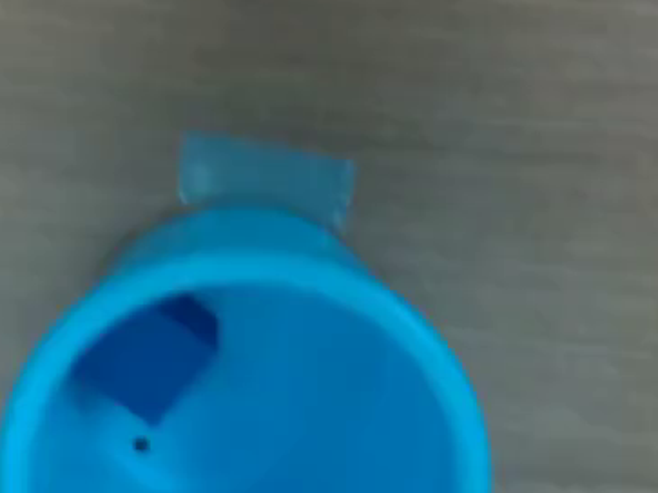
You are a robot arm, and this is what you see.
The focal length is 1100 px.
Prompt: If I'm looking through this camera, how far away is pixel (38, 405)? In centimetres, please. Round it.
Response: About 21 cm from the camera.

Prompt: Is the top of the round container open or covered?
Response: Open

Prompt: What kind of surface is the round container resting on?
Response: A plain greyish-brown surface

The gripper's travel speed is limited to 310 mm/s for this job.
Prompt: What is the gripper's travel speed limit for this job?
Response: 310 mm/s

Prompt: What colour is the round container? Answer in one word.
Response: Blue

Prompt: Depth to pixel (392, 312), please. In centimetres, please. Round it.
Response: Roughly 21 cm from the viewpoint.

